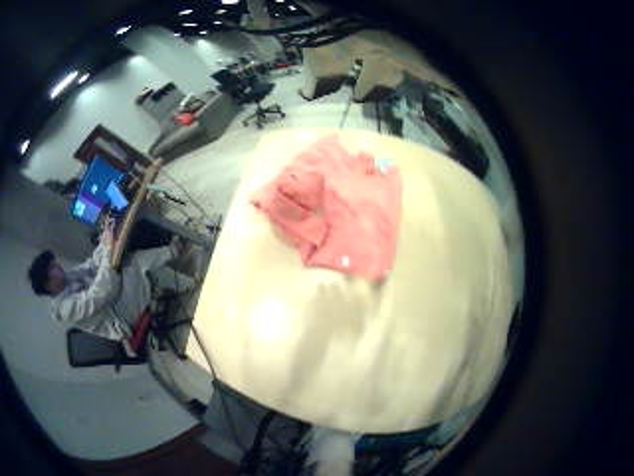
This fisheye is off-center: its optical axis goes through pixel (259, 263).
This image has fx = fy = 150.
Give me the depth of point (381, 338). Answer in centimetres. About 19.3 cm
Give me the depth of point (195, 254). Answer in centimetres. About 146.4 cm
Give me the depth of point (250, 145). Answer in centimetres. About 164.6 cm
